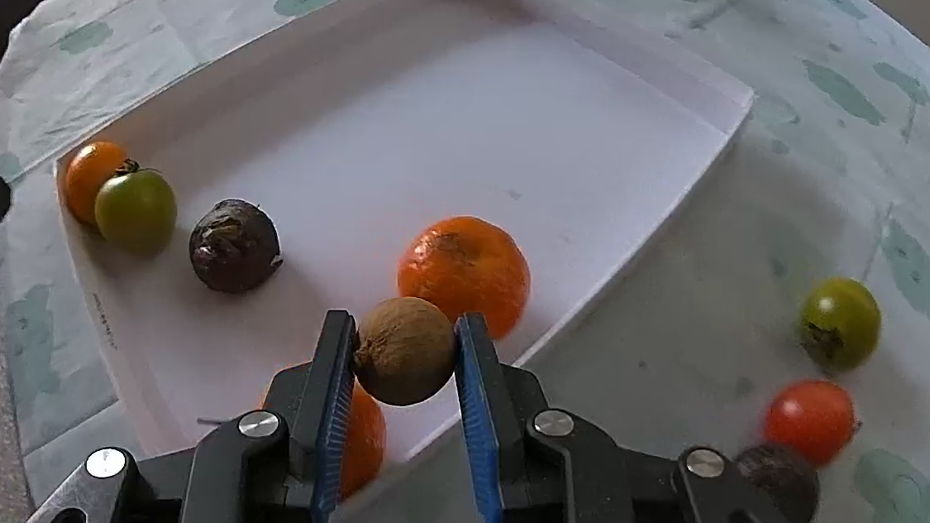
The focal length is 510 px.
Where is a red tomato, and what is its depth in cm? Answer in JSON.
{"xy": [812, 417], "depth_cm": 11.1}
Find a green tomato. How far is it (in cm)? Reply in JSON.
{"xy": [137, 204], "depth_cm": 18.5}
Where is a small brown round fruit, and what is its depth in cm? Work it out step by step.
Pixel: (407, 346)
Endpoints: (404, 297), (404, 405)
Span in the image = 405 − 297 = 108 px
True span ≈ 2.5 cm
Distance = focal length × true span ÷ span in the image = 510 × 2.5 ÷ 108 = 11.8 cm
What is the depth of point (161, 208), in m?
0.191
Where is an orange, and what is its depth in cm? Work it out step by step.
Pixel: (463, 264)
Endpoints: (412, 243), (527, 300)
Span in the image = √((527 − 412)² + (300 − 243)²) = 128 px
True span ≈ 4.0 cm
Distance = focal length × true span ÷ span in the image = 510 × 4.0 ÷ 128 = 15.9 cm
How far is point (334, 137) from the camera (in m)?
0.239
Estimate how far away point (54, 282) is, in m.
0.201
